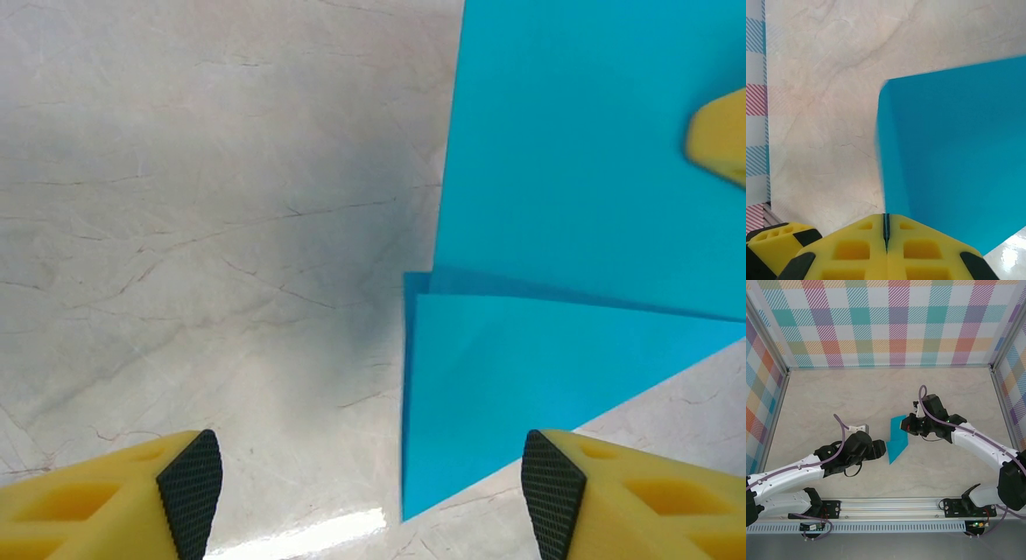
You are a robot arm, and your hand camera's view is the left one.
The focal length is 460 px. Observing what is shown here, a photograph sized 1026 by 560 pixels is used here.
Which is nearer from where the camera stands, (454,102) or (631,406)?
(454,102)

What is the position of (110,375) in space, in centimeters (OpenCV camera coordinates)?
(-10.3, 3.7, 18.2)

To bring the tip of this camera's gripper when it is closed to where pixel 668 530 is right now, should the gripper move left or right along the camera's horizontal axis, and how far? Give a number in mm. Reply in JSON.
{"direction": "right", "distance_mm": 37}

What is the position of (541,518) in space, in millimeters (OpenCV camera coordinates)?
(33, 44, 85)

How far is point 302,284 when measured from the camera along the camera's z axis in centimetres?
22.9

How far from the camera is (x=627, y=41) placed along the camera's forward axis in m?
0.14

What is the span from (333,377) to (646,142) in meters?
0.16

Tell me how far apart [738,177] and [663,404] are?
306mm

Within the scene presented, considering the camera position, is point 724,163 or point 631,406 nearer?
point 724,163

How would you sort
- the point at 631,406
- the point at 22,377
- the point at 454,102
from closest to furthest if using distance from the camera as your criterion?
the point at 454,102, the point at 22,377, the point at 631,406

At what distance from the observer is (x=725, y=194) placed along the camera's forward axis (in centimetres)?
13.6

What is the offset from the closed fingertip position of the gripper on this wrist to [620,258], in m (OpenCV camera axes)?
(0.079, -0.042, 0.050)

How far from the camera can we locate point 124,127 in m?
0.20

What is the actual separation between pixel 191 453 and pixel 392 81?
25.2 cm

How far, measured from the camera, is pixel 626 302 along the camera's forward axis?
145mm

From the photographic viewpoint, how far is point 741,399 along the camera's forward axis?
1.402ft

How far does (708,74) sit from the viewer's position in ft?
0.44

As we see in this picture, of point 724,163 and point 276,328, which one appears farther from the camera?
point 276,328

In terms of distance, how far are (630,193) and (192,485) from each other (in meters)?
0.14

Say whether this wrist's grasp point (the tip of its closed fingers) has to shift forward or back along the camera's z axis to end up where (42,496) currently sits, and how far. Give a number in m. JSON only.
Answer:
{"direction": "back", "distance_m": 0.027}

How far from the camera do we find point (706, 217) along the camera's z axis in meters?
0.14

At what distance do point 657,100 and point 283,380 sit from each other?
181 millimetres

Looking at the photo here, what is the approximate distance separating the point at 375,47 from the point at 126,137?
0.508ft

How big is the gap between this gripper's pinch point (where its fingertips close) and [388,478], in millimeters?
158

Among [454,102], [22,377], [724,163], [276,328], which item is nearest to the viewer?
[724,163]

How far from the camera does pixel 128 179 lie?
0.645 feet

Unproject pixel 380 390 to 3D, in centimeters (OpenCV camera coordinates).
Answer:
(0.7, 5.7, 24.1)
